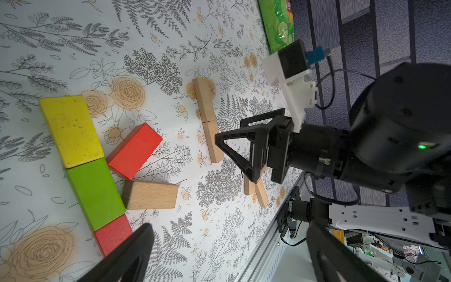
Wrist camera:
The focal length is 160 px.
Please say if the green painted brick at (90, 177) is on the left or right of the tool. left
If the end effector travels 10 centimetres straight along where it's pointed, does it stop short of the yellow block at (66, 113)? True or false? False.
Compute the displacement from the fingertips to the tan arm block at (199, 81) in the end-effector frame. (Unit: centimetres) Count left and down and forward as positive. [+4.9, -4.8, +23.3]
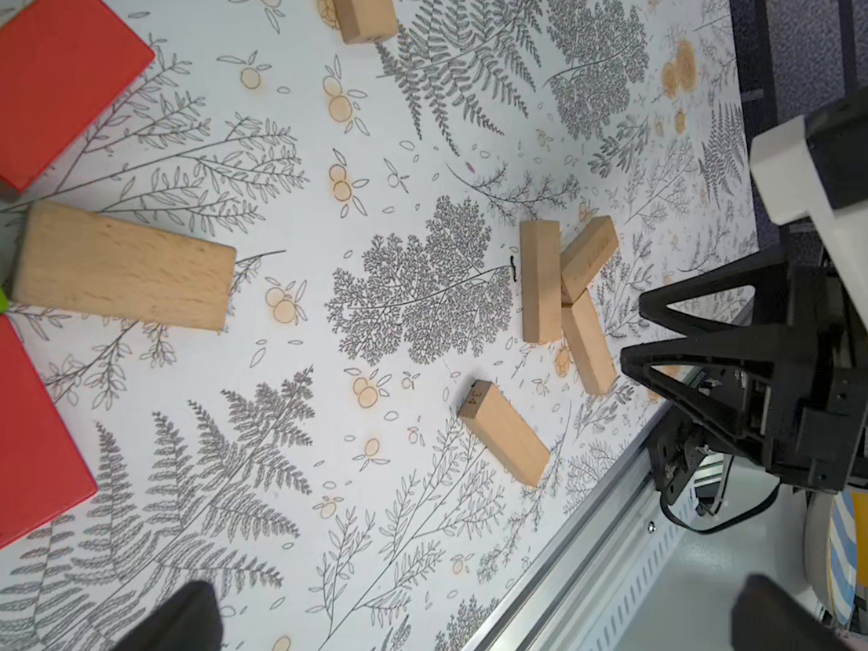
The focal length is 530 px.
Please say if the plain tan wooden brick at (96, 265) is on the left or right of the tool. left
